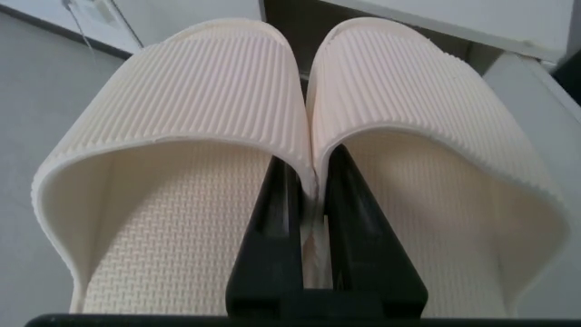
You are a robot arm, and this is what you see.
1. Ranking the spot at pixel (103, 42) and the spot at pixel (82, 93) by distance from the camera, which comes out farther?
the spot at pixel (82, 93)
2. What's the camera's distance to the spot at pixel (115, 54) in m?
1.12 m
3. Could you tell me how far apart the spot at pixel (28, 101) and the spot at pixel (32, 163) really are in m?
0.34 m
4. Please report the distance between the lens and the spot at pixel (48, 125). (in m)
1.33 m
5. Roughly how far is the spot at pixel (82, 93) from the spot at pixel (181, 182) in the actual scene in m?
1.52 m
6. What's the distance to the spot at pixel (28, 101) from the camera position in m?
1.36 m
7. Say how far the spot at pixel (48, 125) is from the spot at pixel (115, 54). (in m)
0.53 m
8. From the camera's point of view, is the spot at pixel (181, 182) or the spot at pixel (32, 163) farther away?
the spot at pixel (32, 163)
